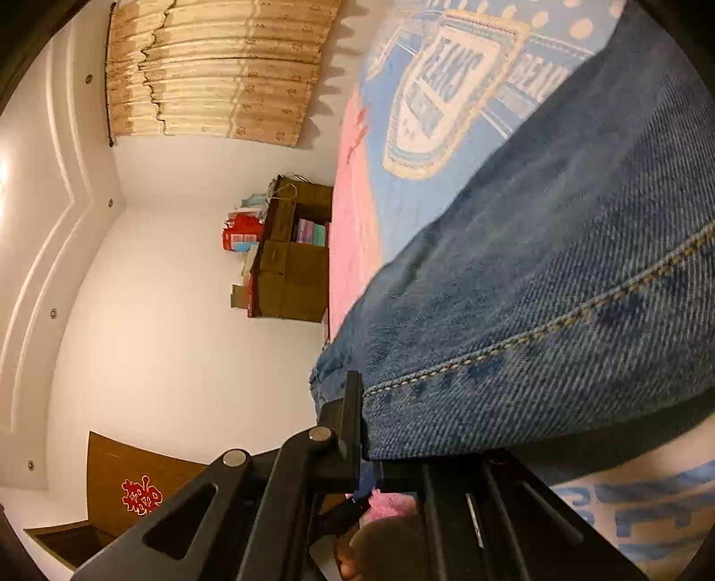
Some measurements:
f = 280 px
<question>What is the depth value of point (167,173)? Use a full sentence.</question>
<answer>In this image, the depth of point (167,173) is roughly 205 cm.</answer>
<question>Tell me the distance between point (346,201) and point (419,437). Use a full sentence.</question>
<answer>The distance from point (346,201) to point (419,437) is 64 cm.</answer>
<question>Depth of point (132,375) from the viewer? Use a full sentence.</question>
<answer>Seen from the camera, point (132,375) lies at a depth of 156 cm.</answer>
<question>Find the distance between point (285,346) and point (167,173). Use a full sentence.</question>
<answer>Between point (285,346) and point (167,173), the distance is 218 cm.</answer>
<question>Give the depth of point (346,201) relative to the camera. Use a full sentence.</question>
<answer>The range from the camera to point (346,201) is 63 cm.</answer>
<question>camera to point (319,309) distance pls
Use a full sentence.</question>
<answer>The range from the camera to point (319,309) is 216 cm.</answer>
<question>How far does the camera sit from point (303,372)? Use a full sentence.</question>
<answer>Point (303,372) has a depth from the camera of 210 cm.</answer>
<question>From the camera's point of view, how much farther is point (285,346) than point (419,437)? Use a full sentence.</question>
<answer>Measured from the camera, point (285,346) sits behind point (419,437) by 208 cm.</answer>
